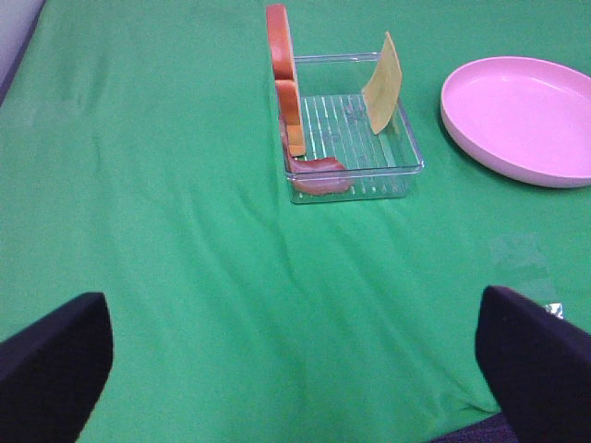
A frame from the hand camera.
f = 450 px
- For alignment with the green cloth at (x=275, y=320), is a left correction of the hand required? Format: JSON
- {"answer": true}
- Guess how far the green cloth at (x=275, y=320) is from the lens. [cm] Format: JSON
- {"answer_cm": 38.0}
